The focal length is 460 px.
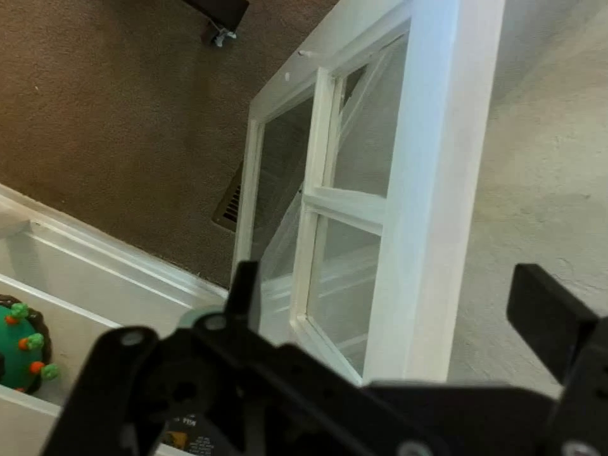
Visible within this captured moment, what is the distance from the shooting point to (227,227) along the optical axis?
1.190 meters

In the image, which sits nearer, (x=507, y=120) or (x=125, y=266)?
(x=507, y=120)

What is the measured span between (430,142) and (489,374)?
0.919 feet

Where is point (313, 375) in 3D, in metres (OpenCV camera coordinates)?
(0.002, 0.028, 0.089)

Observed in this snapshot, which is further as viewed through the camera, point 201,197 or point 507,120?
point 201,197

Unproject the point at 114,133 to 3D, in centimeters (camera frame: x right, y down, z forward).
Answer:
(-44.8, -22.4, 108.9)

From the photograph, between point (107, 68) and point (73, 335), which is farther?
point (107, 68)

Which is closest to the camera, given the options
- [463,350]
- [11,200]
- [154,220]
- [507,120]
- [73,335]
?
[463,350]

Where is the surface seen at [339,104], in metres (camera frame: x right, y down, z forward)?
(0.035, -0.125, 0.468)

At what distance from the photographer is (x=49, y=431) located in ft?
1.534

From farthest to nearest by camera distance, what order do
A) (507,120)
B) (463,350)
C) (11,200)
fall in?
(11,200) > (507,120) > (463,350)

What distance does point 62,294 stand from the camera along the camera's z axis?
1.007m

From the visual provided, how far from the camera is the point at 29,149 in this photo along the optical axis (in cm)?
104.7

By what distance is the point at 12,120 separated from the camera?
1.031 m

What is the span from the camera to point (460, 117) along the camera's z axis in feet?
0.752

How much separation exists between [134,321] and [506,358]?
860 mm

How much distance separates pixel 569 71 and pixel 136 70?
35.82 inches

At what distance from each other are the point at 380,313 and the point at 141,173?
38.08 inches

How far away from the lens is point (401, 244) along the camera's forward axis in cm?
25.7

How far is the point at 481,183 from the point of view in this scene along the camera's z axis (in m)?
0.559

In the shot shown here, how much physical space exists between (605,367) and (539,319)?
0.050 m

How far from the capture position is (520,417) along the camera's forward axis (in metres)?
0.088

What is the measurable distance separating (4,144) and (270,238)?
0.649 m
